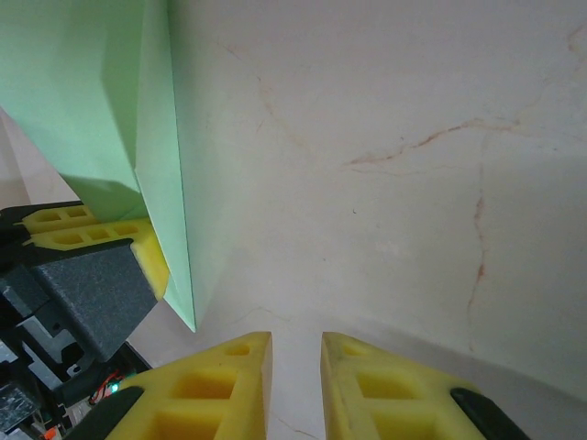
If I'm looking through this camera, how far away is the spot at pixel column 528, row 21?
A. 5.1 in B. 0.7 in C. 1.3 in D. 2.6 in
D

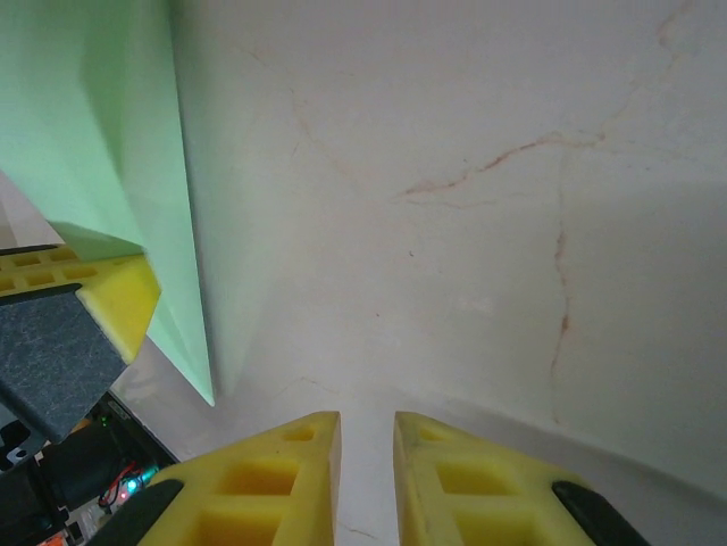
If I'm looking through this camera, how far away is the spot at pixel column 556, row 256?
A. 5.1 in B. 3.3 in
B

